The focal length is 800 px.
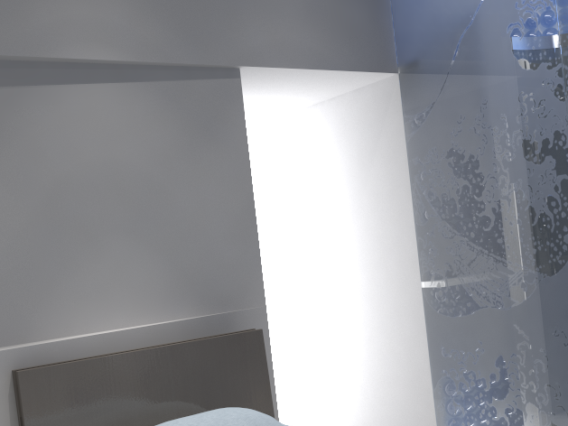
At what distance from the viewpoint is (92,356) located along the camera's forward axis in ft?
10.0

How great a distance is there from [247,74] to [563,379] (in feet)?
6.60

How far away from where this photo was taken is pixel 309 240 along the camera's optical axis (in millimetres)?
5041

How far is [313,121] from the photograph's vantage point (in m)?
4.91

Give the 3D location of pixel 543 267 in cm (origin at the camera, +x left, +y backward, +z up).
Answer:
(-114, -350, -24)

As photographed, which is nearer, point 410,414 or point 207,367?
point 207,367

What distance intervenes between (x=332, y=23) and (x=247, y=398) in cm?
189

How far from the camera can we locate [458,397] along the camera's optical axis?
13.1 ft

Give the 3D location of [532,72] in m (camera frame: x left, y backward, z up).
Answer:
(-1.07, -3.49, 0.60)

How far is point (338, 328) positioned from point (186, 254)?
164 centimetres

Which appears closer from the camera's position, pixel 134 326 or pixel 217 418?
pixel 217 418

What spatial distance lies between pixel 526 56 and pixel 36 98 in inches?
81.3

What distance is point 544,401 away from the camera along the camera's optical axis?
353cm

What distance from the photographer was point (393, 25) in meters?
4.22

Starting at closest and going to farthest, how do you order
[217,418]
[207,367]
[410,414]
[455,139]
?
[217,418]
[207,367]
[455,139]
[410,414]

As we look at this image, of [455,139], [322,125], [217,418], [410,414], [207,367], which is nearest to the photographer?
[217,418]

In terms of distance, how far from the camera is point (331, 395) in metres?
4.95

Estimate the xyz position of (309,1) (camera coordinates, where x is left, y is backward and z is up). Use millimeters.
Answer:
(-123, -3954, 1024)

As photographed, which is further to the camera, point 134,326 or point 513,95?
point 513,95

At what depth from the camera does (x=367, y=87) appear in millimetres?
4467

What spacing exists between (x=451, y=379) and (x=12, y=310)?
85.5 inches

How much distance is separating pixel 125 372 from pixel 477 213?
1.81 m

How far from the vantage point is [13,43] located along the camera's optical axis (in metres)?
3.11
